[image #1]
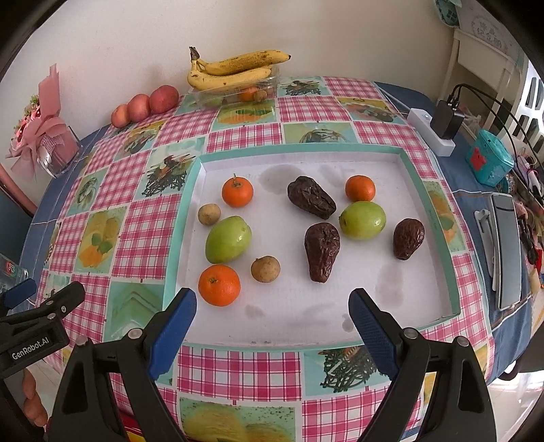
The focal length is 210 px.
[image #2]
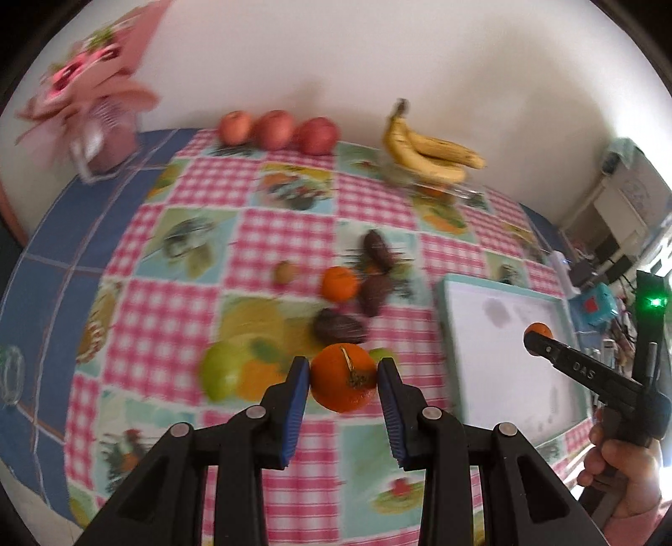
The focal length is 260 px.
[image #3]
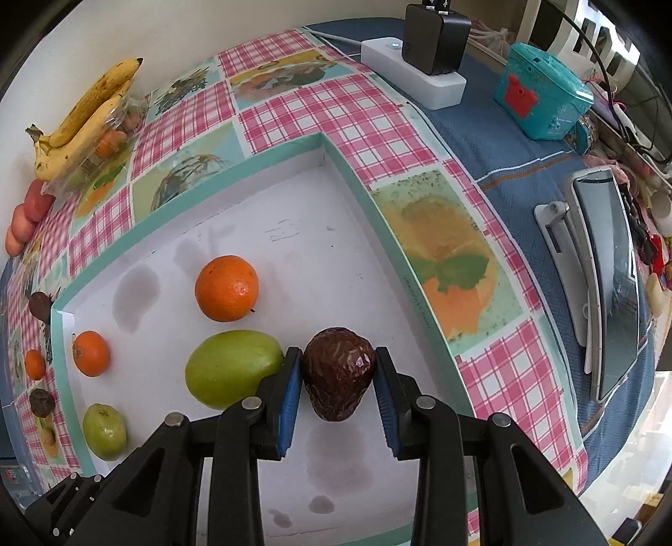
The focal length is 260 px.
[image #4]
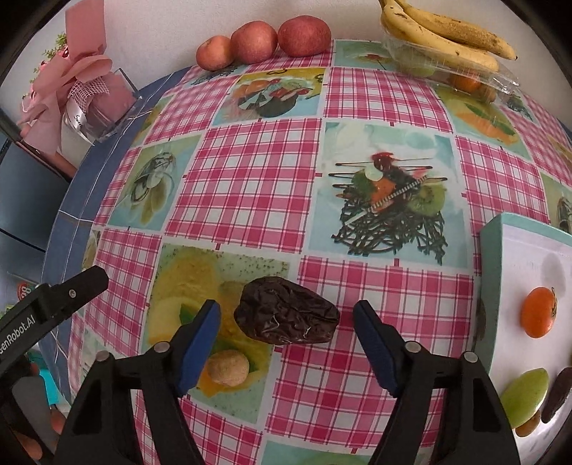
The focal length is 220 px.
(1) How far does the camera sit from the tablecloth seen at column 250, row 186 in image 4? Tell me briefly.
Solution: The tablecloth seen at column 250, row 186 in image 4 sits about 0.167m away.
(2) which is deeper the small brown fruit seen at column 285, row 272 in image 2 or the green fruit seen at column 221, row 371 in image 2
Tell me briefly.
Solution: The farther one is the small brown fruit.
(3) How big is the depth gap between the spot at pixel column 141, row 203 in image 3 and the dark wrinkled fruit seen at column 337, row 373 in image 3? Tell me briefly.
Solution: I'd say 0.071m.
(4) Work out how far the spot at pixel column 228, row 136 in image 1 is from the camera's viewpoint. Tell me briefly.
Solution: Maybe 0.312m.
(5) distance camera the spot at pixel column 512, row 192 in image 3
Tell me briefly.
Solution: Looks like 0.149m.
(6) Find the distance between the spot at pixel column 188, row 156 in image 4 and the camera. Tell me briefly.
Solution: 0.199m.
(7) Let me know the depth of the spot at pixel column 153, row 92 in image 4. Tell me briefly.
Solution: Around 0.326m.
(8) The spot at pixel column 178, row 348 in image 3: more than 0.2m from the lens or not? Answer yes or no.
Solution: No
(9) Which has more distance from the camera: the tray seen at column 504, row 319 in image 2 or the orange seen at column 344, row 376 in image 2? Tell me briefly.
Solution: It's the tray.
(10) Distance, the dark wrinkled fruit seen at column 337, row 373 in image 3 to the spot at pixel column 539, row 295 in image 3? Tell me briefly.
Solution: It's about 0.140m.
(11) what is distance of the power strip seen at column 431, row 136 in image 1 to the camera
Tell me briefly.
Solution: It's roughly 0.263m from the lens.
